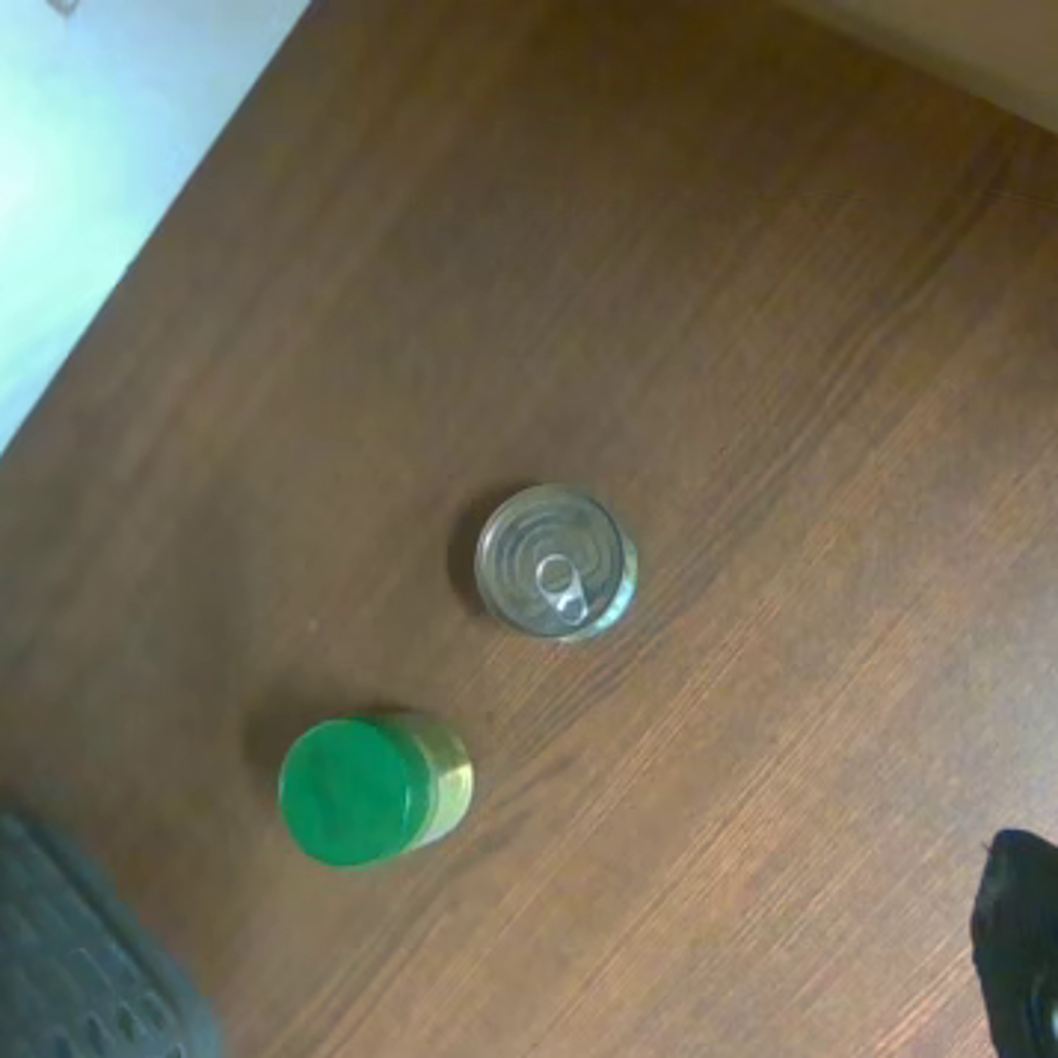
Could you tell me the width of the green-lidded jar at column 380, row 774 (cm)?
6.0
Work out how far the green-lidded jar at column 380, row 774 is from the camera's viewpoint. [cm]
42.2
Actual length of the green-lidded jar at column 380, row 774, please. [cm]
9.6
